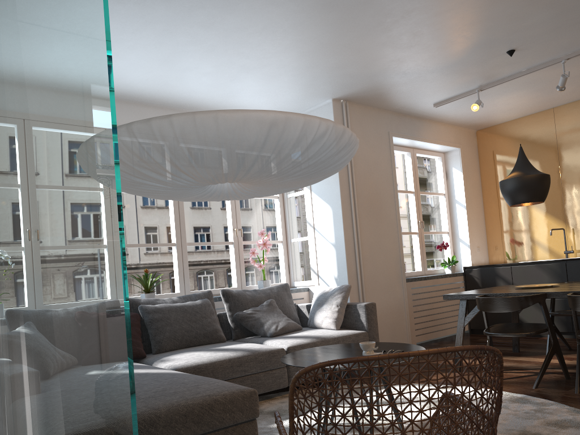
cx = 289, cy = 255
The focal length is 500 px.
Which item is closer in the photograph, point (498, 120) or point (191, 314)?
point (191, 314)

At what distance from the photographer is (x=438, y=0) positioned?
11.5ft

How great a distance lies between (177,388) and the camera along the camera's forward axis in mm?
2528

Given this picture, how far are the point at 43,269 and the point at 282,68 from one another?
367cm

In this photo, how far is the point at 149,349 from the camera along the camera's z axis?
13.2ft

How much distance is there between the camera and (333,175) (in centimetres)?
534

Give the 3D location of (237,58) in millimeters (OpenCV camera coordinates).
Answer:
(-435, -1630, 4154)

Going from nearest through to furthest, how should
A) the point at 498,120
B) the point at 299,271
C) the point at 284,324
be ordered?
the point at 284,324 < the point at 498,120 < the point at 299,271

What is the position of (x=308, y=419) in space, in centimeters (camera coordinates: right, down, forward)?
(12, 107, 326)

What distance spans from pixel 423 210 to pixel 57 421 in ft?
174

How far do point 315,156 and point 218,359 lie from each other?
1814 mm

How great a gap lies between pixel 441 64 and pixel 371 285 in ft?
7.58

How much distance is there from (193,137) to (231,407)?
1.28 m

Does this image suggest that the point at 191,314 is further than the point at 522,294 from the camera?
Yes

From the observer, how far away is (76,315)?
102cm

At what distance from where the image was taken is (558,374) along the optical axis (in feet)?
13.0

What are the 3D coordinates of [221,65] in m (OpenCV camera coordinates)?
(-0.58, -1.61, 4.27)

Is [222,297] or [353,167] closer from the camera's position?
[222,297]

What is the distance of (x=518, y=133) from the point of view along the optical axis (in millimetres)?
6648

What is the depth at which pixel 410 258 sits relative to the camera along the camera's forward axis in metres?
50.5

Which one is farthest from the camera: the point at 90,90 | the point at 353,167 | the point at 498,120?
the point at 498,120

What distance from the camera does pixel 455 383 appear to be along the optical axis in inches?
56.8

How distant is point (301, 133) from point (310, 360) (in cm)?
130
